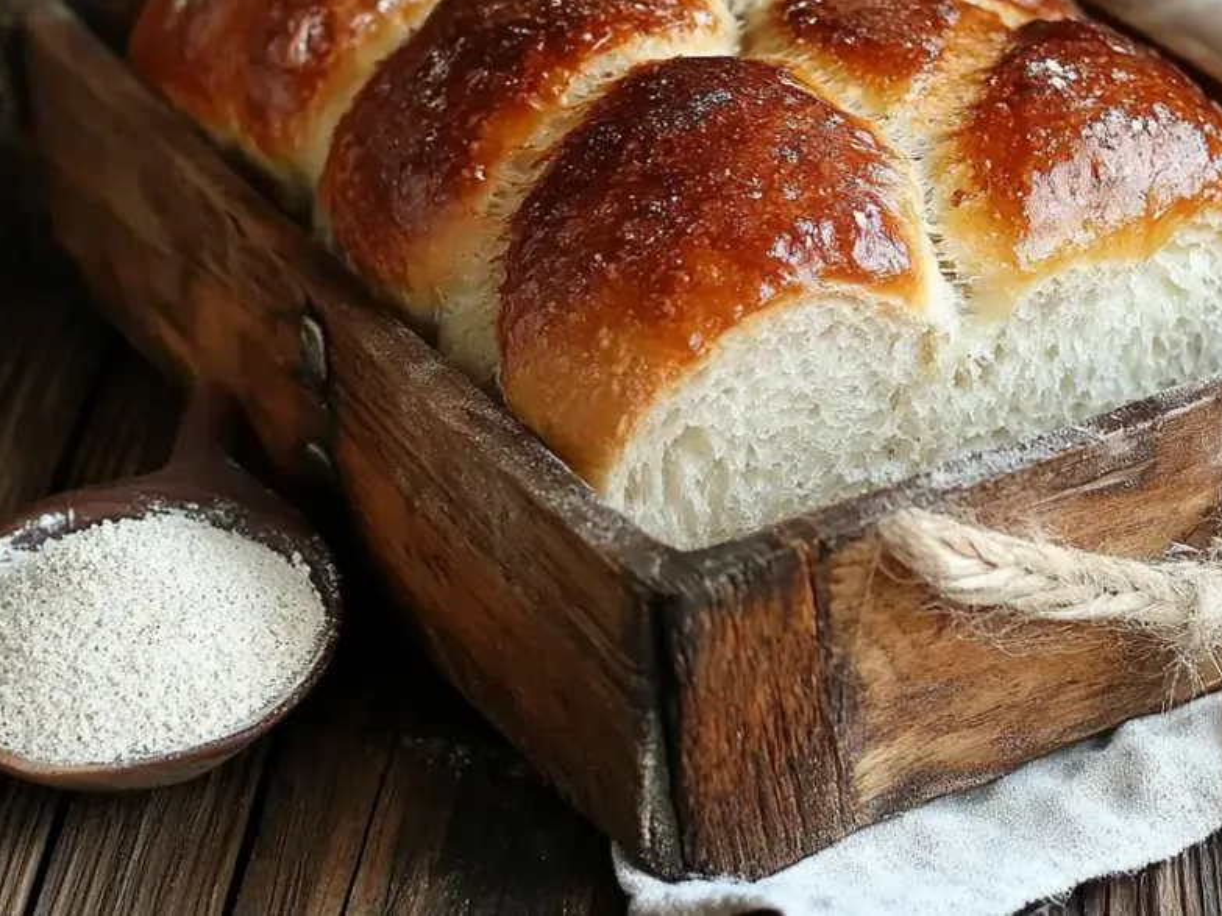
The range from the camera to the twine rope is 69.9 centimetres.
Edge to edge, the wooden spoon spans 8.1 centimetres.
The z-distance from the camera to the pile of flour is 72.1 centimetres.
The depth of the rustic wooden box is 66.5 centimetres.
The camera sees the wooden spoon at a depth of 77.0 centimetres.
